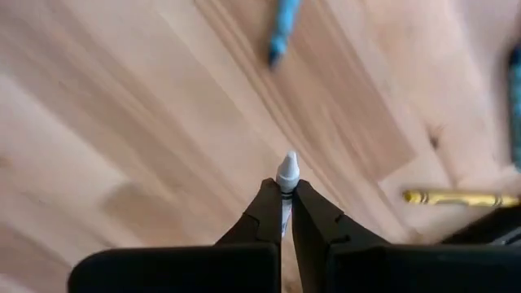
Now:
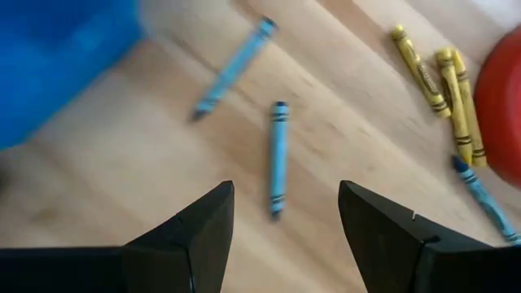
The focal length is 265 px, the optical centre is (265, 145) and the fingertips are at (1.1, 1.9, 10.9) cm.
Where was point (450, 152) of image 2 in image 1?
[515, 42]
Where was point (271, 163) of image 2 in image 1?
out of view
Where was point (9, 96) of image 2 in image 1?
out of view
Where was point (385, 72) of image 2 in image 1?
out of view
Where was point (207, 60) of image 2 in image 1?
out of view
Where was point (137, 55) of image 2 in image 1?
out of view
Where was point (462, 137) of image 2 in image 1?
out of view
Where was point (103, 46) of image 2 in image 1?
out of view
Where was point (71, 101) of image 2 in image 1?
out of view
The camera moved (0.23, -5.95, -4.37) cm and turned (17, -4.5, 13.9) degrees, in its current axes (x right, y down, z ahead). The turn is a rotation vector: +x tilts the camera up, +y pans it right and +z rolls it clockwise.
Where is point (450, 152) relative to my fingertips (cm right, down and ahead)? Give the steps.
In image 1: (515, 42)
Lens distortion: small
With the camera's turn undone = (515, 42) rotated by (-17, 4.5, -13.9) degrees = (506, 64)
Parallax in y = 64 - 152 = -88 px
Pixels from centre = 64 - 145 = -81 px
Depth = (focal length * move down - pixels from centre * move ahead) / parallax = (265 * (-5.95) - (-81) * (-4.37)) / (-88) = (-1576.75 - 353.97) / (-88) = -1930.72 / (-88) = 21.9 cm
Right of the camera ≈ 15.5 cm
Down from the camera ≈ 0.6 cm
Offset = (right, down, depth) - fingertips = (15.5, 0.6, 21.9) - (1.1, 1.9, 10.9) = (14.4, -1.3, 11.0) cm
Would the fingertips close on that exact spot? no
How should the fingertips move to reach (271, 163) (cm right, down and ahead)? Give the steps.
In image 1: out of view, so can't triangulate
Depth by eye ≈ 20.4 cm
Right of the camera = (x - centre x) * depth / focal length = (271 - 265) * 20.4 / 265 = 0.5 cm
Down from the camera = (y - centre y) * depth / focal length = (163 - 145) * 20.4 / 265 = 1.4 cm
Offset = (right, down, depth) - fingertips = (0.5, 1.4, 20.4) - (1.1, 1.9, 10.9) = (-0.6, -0.5, 9.5) cm
Would the fingertips close on that exact spot? no
